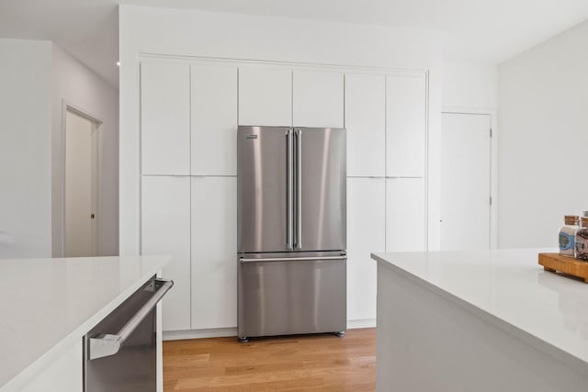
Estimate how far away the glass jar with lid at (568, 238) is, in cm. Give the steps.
Endpoints: (571, 215), (565, 255)
Physical size ~ 14.4 cm
Apparent size = sqrt((571 - 565)**2 + (255 - 215)**2) = 40 px
Focal length ~ 320 px
Depth = focal length * physical size / apparent size = 320 * 14.4 / 40 = 115.2 cm
